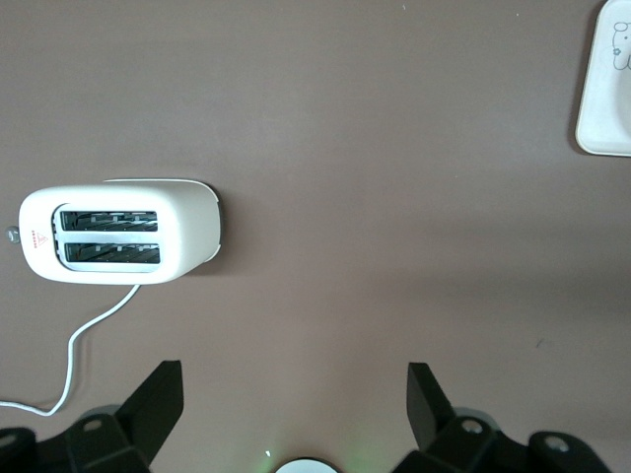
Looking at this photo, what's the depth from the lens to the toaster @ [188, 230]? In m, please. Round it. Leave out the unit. 0.50
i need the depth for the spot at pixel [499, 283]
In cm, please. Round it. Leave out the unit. 62
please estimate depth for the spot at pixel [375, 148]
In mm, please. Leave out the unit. 594
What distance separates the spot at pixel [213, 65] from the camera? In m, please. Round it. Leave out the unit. 0.59
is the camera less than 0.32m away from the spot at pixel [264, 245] Nope
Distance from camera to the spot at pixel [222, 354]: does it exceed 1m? Nope
